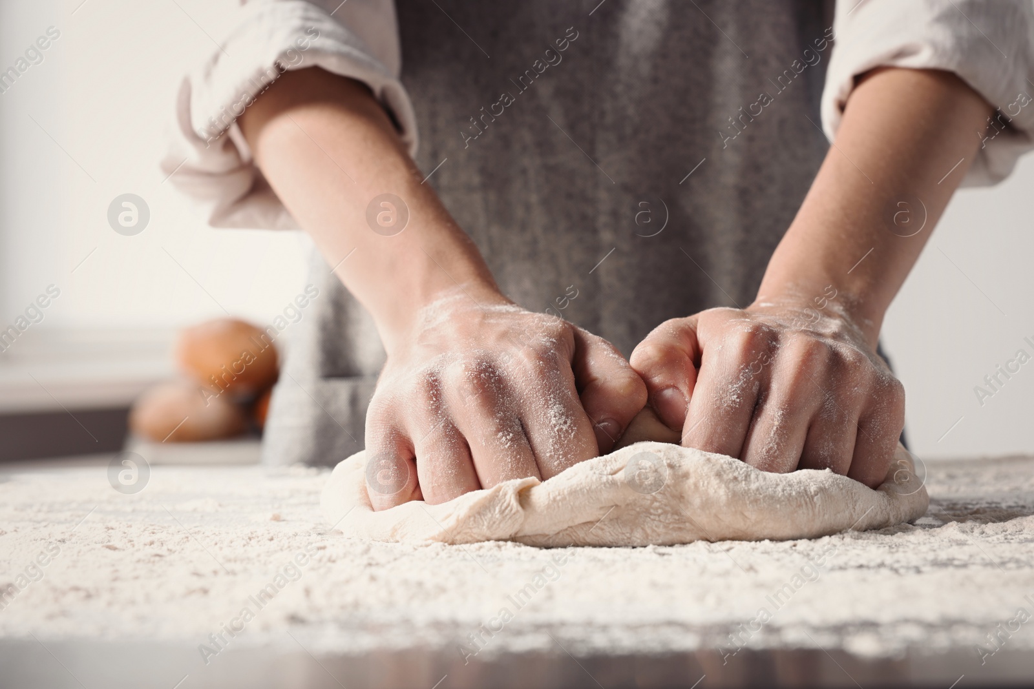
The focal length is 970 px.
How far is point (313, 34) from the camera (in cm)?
44.5
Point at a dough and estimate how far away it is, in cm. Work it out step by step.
Location: (639, 503)
Opposite edges: (325, 511), (928, 499)
Size in the image = √((928 − 325)² + (511 − 499)²) = 603 px
Actual size ≈ 21.5 cm
Depth = focal length × actual size / size in the image = 970 × 21.5 / 603 = 34.6 cm
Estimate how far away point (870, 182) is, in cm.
42.8
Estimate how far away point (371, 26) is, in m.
0.520
